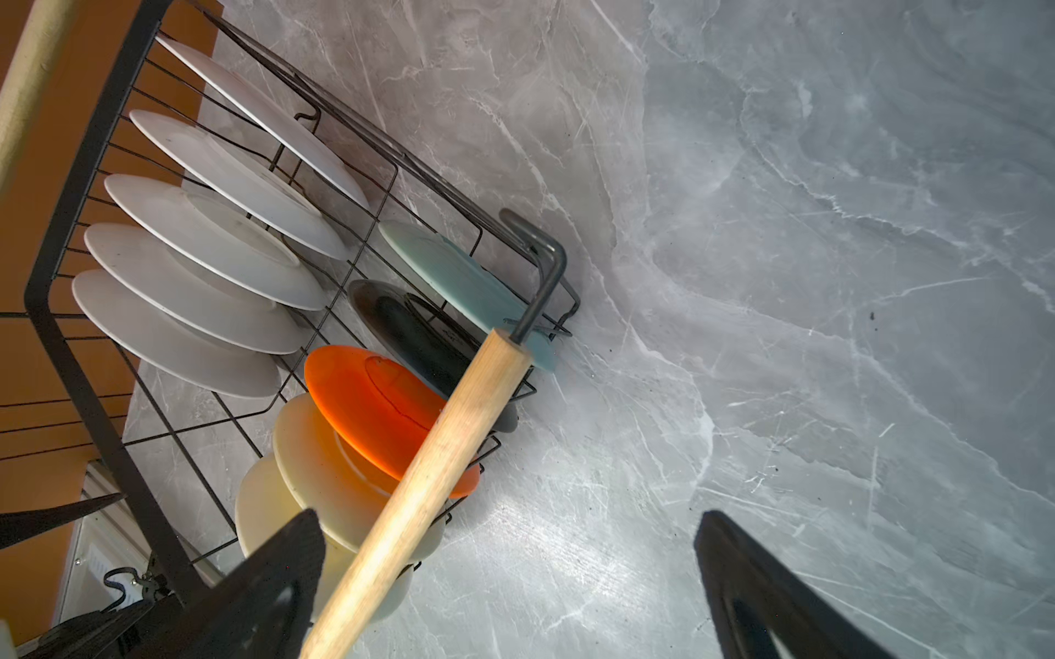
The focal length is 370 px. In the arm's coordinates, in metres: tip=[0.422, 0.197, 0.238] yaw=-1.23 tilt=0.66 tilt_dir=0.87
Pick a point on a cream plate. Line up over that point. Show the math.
Cream plate: pixel (214, 364)
Where the gripper would land: (612, 408)
Error right in the image ≈ -0.326 m
Error up in the image ≈ 0.035 m
Image right, in the arm's axes = (cos(yaw), sin(yaw)) = (cos(-1.23), sin(-1.23)) = (0.334, -0.942)
Image up, in the arm's axes = (-sin(yaw), cos(yaw)) = (0.942, 0.334)
Move = error right × image right + error up × image up = -0.326 × (0.334, -0.942) + 0.035 × (0.942, 0.334) = (-0.076, 0.319) m
New position = tip + move = (0.422, 0.197) + (-0.076, 0.319) = (0.346, 0.516) m
Distance to move = √((-0.076)² + 0.319²) = 0.328 m
Lined up already (within 0.02 m)? 0.328 ≥ 0.02, so no
